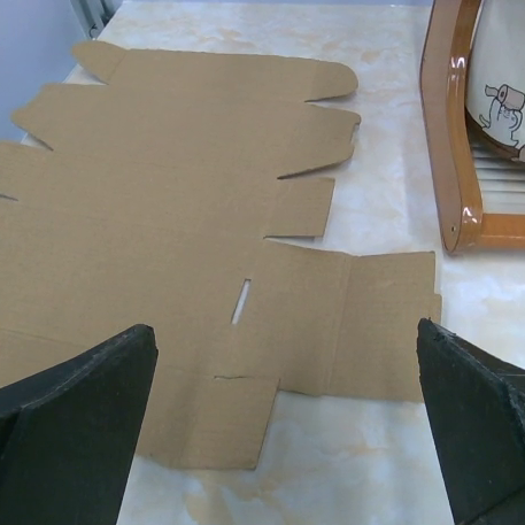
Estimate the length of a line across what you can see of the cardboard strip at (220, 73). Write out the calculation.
Real size ≈ 24.6 cm
Endpoints: (78, 61), (358, 85)
Size in the image = √((358 − 78)² + (85 − 61)²) = 281 px
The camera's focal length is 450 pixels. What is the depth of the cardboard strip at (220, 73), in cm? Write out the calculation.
Depth = focal length × real size ÷ size in the image = 450 × 24.6 ÷ 281 = 39.4 cm
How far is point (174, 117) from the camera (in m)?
0.350
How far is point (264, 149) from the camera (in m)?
0.322
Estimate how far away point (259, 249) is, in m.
0.274
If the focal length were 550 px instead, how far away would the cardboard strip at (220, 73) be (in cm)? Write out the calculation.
Depth = focal length × real size ÷ size in the image = 550 × 24.6 ÷ 281 = 48.1 cm
